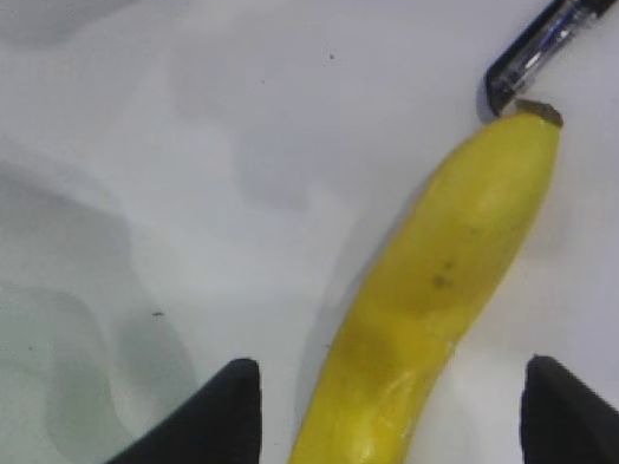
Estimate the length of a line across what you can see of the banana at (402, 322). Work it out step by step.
True span ≈ 3.1 cm
Opposite edges: (353, 301), (457, 345)
Apparent span = sqrt((457 - 353)^2 + (345 - 301)^2) = 113 px
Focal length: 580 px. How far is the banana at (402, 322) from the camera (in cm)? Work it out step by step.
Distance = focal length * true span / apparent span = 580 * 3.1 / 113 = 15.9 cm
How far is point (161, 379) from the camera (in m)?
0.227
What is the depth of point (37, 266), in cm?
24.3
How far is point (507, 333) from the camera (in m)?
0.184
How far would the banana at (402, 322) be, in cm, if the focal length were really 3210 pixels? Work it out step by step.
Distance = focal length * true span / apparent span = 3210 * 3.1 / 113 = 88.1 cm
